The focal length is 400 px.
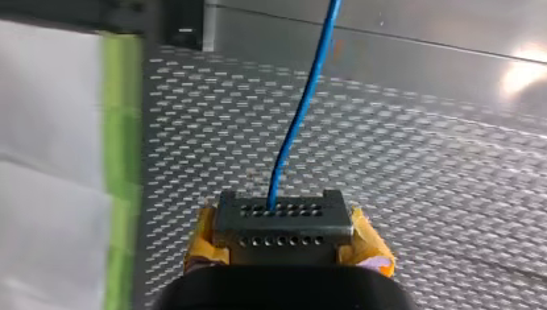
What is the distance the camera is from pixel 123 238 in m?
0.570

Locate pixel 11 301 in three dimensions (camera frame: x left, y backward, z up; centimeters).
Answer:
(45.5, -68.3, -25.4)

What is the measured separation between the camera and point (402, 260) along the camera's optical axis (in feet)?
1.603

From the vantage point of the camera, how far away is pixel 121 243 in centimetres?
57.3

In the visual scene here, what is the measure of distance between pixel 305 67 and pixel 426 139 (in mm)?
156

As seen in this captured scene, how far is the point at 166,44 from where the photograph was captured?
467mm

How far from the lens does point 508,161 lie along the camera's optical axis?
429 millimetres

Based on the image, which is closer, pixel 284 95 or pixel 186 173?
pixel 284 95

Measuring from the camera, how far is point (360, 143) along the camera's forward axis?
0.456 metres

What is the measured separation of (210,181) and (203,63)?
0.483 ft

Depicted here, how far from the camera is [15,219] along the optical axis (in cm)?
61.2

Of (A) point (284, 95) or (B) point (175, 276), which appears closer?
(A) point (284, 95)

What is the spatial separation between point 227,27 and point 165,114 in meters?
0.133

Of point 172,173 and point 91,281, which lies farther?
point 91,281

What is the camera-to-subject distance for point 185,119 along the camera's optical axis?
49.2 centimetres

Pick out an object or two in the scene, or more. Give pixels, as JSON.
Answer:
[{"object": "cable", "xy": [299, 122]}]

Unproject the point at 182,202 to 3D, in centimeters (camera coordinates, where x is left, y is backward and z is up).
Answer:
(12.2, -53.0, -6.4)

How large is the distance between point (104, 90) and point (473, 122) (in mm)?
434
